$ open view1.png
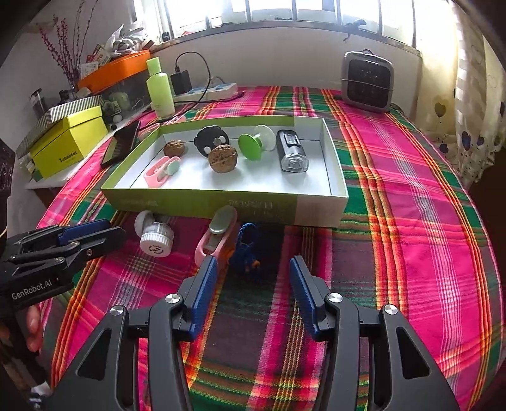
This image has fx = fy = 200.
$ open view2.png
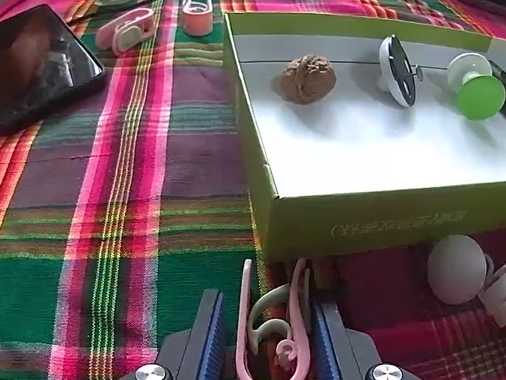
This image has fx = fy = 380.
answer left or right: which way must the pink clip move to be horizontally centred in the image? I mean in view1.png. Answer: right
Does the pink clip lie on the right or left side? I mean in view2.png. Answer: left
